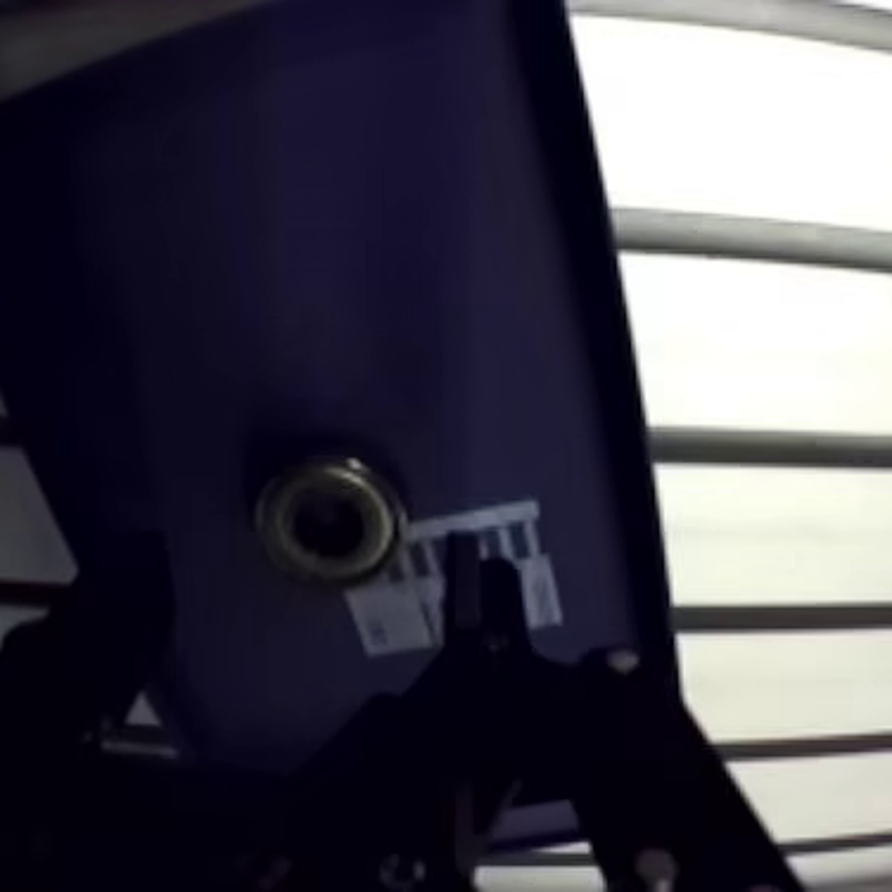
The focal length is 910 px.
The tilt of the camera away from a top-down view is 26°.
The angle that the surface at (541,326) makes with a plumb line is 88°.
